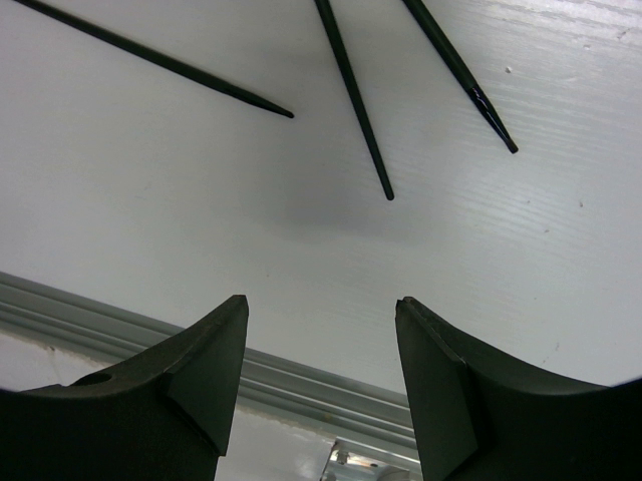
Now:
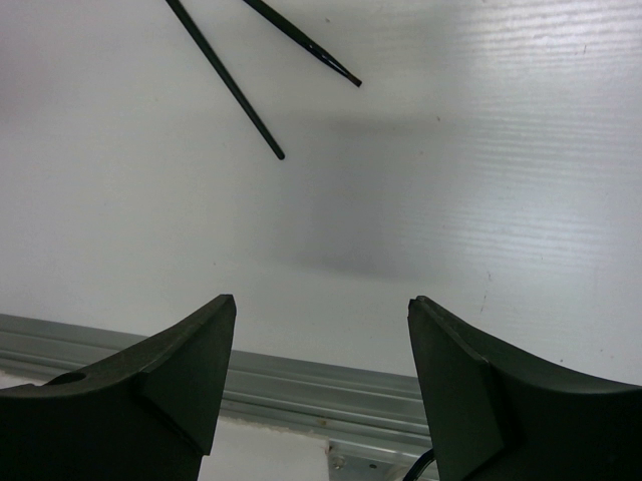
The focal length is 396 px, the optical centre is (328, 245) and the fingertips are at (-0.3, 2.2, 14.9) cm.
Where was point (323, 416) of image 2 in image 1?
[328, 411]
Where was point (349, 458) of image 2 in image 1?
[352, 456]
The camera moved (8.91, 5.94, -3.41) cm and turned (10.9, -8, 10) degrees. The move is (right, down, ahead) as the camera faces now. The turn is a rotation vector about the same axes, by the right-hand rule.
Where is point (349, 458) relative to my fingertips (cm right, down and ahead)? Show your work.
Match in image 1: (352, 456)
Lens distortion: small
Without the rotation = (352, 456) rotated by (-10.9, 8, -10) degrees = (465, 558)
Shift in x = 465 - 349 = 116 px
Pixels from centre = 465 - 328 = 137 px
Depth = (focal length * move right - pixels from centre * move ahead) / shift = (396 * 8.91 - 137 * (-3.41)) / 116 = (3528.36 - (-467.17)) / 116 = 3995.53 / 116 = 34.4 cm
Right of the camera: about 1.9 cm
Down from the camera: about 18.7 cm
From the fingertips = (right, down, depth) - fingertips = (1.9, 18.7, 34.4) - (-0.3, 2.2, 14.9) = (2.2, 16.5, 19.5) cm
Between the fingers? no
